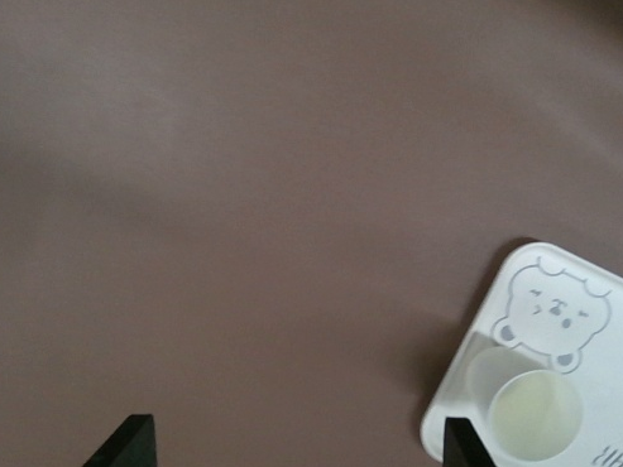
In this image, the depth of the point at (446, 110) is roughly 41.2 centimetres.
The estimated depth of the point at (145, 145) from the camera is 40.9 centimetres.
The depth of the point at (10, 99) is 40.2 centimetres.
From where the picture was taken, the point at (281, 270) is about 42.2 centimetres away.
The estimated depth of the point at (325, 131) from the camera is 41.1 centimetres.
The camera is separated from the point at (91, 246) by 41.6 centimetres.
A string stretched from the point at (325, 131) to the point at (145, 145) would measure 14.7 centimetres.
